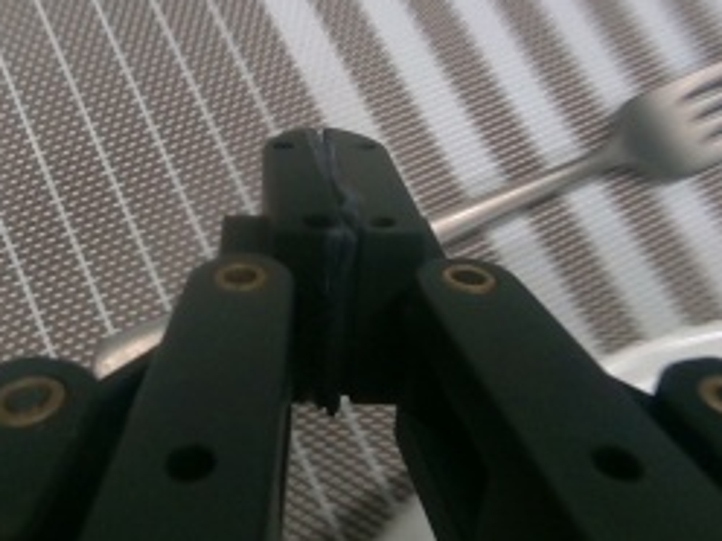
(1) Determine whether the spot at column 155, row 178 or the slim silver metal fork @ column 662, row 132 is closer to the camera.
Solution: spot at column 155, row 178
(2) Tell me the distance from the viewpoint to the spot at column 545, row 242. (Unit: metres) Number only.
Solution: 0.154
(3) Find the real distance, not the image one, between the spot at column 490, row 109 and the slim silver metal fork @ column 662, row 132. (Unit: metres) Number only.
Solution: 0.044
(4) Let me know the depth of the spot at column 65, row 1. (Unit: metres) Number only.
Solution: 0.139
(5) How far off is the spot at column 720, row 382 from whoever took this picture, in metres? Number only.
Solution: 0.070
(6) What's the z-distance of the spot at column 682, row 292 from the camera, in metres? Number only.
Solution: 0.160
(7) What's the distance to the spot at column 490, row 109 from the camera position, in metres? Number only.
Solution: 0.159
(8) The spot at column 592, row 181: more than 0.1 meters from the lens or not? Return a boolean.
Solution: True
